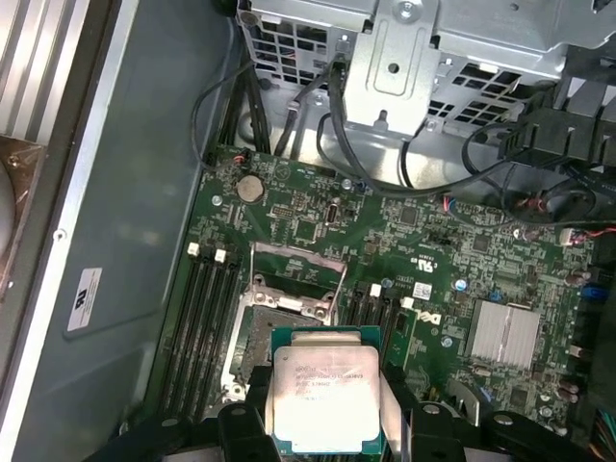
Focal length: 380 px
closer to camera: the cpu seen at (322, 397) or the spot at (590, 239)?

the cpu seen at (322, 397)

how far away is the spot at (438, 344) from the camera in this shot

about 285 millimeters

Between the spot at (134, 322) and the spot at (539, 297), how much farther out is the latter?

about 41 millimeters

